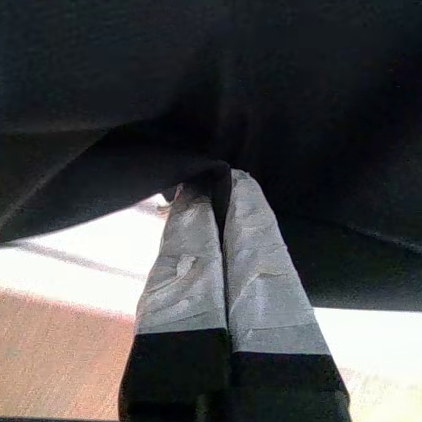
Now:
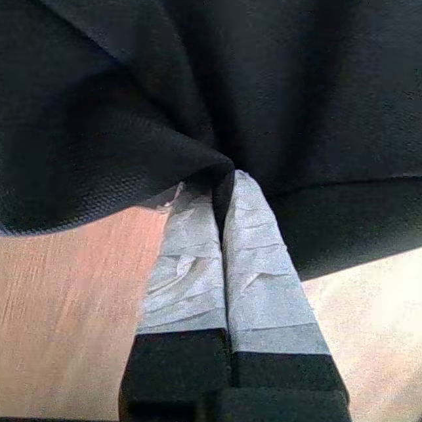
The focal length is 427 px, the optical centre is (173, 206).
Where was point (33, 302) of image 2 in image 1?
out of view
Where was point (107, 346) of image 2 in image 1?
out of view
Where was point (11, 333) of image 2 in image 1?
out of view
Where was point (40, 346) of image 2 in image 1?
out of view
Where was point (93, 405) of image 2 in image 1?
out of view
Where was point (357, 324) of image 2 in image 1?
out of view
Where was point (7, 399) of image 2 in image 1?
out of view
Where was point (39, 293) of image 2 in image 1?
out of view
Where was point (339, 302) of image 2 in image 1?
out of view
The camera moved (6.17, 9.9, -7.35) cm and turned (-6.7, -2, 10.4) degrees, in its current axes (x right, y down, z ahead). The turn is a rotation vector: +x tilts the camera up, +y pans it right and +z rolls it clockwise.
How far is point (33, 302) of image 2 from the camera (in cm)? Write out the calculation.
Same point in image 1: out of view, so can't triangulate
Estimated depth ≈ 49.7 cm
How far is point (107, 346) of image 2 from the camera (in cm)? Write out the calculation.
Same point in image 1: out of view, so can't triangulate
Estimated depth ≈ 60.1 cm
